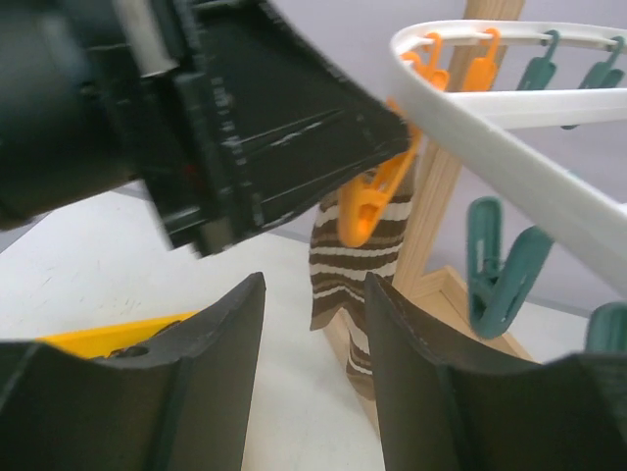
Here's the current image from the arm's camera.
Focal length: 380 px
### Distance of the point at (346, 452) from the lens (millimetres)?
It's roughly 476mm from the lens.

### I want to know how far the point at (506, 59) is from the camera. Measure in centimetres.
It's about 47.5cm away.

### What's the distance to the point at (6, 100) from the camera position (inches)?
That's 3.4in.

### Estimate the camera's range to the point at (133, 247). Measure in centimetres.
Roughly 69.6cm from the viewpoint.

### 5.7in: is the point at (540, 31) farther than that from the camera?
Yep.

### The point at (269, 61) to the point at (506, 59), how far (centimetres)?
Just about 47.1cm.

